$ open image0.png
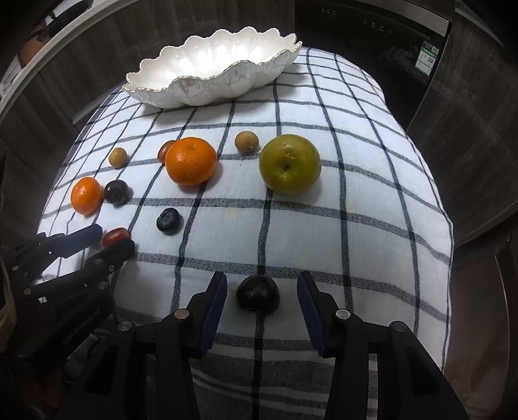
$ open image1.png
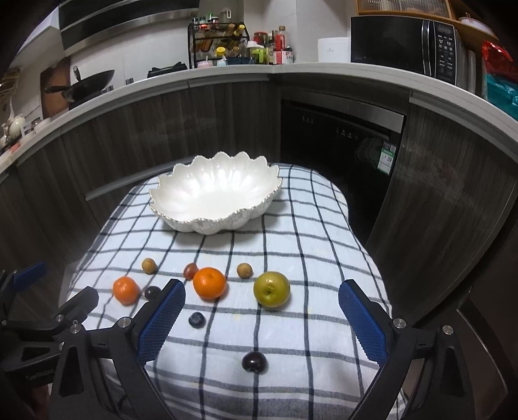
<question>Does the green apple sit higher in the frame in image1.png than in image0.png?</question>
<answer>no</answer>
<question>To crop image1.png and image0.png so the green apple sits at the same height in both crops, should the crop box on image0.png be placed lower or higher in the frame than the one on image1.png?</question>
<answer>higher</answer>
